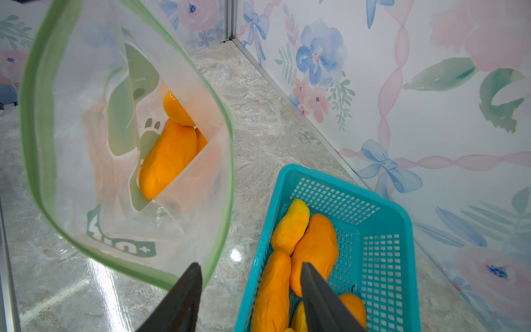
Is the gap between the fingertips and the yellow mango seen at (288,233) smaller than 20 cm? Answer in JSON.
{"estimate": false}
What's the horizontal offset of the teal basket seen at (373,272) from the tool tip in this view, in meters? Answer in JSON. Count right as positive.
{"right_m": 0.243}
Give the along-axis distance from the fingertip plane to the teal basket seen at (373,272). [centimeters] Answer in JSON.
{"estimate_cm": 18.8}
